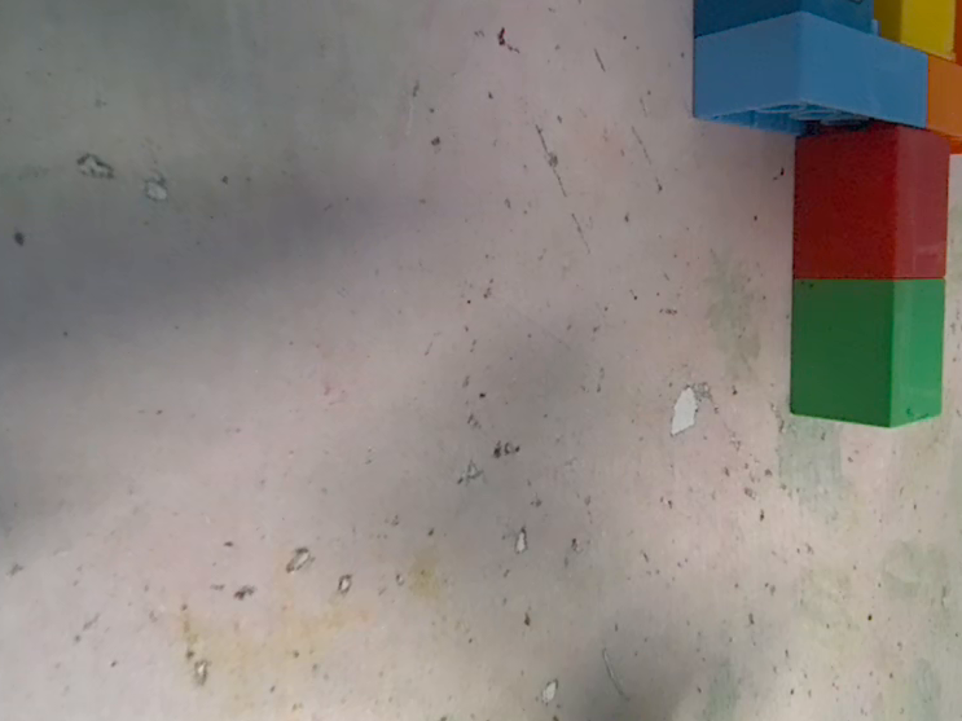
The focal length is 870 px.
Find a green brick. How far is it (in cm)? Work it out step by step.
Location: (864, 325)
Edges: (791, 349), (941, 354)
Span in pixels = √((941 - 791)² + (354 - 349)²) = 150 px
Real span ≈ 4.2 cm
Depth = focal length · real span / span in pixels = 870 · 4.2 / 150 = 24.4 cm
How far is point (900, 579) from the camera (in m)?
0.314
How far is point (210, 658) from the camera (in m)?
0.146
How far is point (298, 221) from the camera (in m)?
0.152
